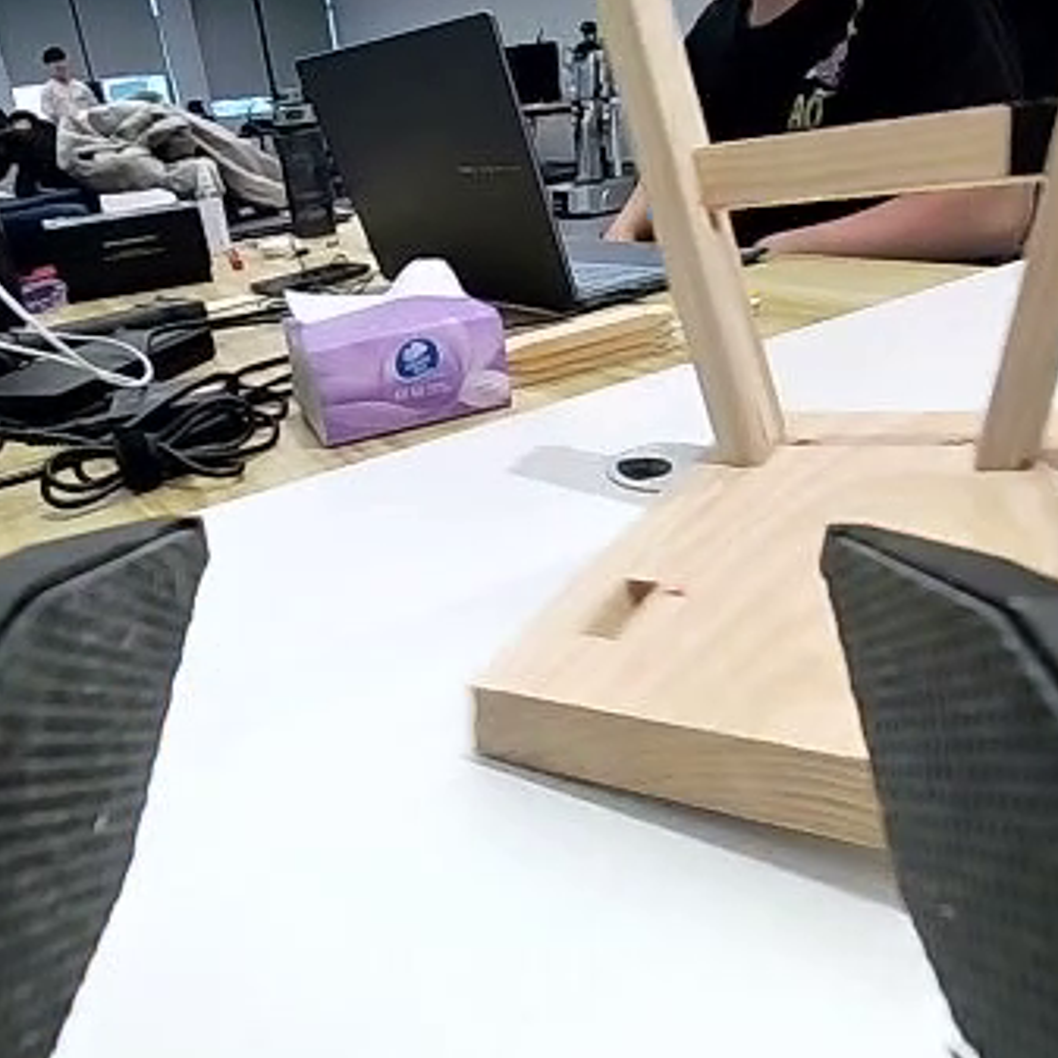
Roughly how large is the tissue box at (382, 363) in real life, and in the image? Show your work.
Real span ≈ 12.7 cm
Edge pixels: (297, 374), (503, 348)
Span in the image = √((503 - 297)² + (374 - 348)²) = 208 px
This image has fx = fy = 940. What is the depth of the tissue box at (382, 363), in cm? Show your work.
Depth = focal length · real span / span in the image = 940 · 12.7 / 208 = 57.4 cm
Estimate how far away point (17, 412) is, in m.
0.630
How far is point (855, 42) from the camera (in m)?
1.041
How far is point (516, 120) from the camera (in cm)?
74.9
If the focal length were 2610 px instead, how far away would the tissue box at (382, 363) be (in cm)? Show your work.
Depth = focal length · real span / span in the image = 2610 · 12.7 / 208 = 159.4 cm
